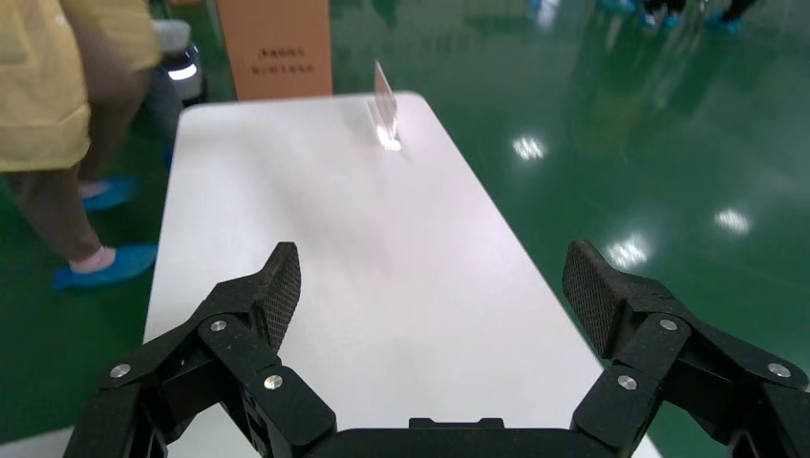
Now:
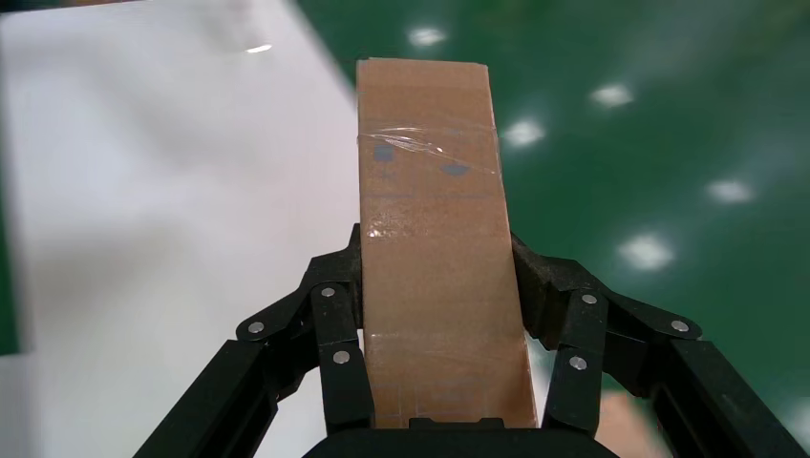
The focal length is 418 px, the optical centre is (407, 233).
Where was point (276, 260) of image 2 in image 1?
[424, 398]
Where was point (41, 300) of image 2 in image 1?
hidden
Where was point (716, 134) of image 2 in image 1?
out of view
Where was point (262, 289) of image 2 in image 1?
hidden
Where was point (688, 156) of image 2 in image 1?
out of view
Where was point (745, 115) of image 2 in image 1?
out of view
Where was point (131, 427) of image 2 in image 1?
out of view
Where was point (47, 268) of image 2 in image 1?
hidden
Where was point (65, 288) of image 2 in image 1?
hidden
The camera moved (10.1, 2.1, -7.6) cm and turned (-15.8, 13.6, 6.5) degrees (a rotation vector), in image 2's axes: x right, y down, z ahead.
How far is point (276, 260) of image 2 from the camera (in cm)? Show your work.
In image 1: (424, 398)
Lens distortion: small
Without the rotation = (424, 398) rotated by (15.8, -13.6, -6.5) degrees = (337, 279)
Parallax in x = 337 - 276 = 61 px
Pixels from centre = 337 - 407 = -70 px
Depth = (focal length * move right - pixels from centre * move ahead) / parallax = (418 * 10.1 - (-70) * (-7.6)) / 61 = (4221.8 - 532) / 61 = 3689.8 / 61 = 60.5 cm
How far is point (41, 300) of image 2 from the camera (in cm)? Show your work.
In image 1: hidden, so can't triangulate
Depth by eye ≈ 52.2 cm
